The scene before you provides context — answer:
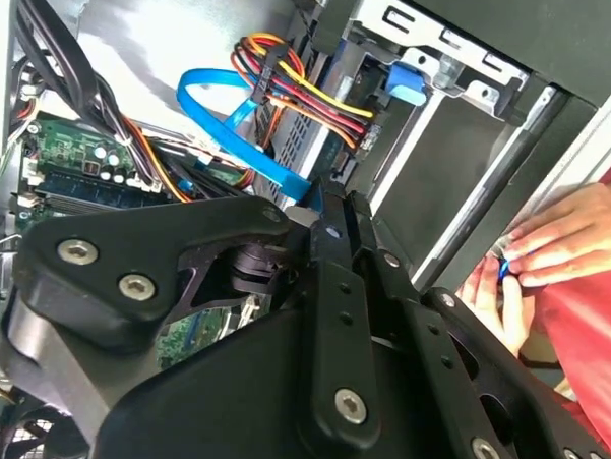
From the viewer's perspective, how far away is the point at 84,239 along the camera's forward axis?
0.07 meters

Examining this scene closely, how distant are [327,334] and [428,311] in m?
0.04

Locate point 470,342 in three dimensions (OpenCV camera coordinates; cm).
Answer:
(4.3, 3.0, 10.5)

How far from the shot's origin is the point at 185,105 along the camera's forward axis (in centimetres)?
16.6

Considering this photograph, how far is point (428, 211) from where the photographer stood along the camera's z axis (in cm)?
23.6

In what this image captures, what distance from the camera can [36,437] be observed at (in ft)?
1.08

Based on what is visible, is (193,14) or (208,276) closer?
(208,276)

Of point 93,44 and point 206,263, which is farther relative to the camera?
point 93,44

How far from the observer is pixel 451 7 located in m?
0.14

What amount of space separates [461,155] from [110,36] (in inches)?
9.41

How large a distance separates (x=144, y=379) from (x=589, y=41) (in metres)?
0.19

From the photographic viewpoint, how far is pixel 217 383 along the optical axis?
0.06 metres

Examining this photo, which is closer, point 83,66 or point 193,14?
point 83,66

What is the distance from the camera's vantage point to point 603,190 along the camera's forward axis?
43.8cm

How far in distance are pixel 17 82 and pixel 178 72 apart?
0.12 m

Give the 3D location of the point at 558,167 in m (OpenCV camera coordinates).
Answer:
(0.269, -0.066, 0.422)

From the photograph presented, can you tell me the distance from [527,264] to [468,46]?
34.2cm

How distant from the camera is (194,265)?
0.298ft

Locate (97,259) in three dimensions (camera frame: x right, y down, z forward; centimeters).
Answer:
(-3.6, 0.5, 7.0)

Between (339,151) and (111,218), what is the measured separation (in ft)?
0.41

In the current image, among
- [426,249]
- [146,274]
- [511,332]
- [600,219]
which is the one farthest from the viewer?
[511,332]

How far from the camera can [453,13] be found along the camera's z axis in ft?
0.46

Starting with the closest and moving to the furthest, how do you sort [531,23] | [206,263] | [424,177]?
[206,263] → [531,23] → [424,177]
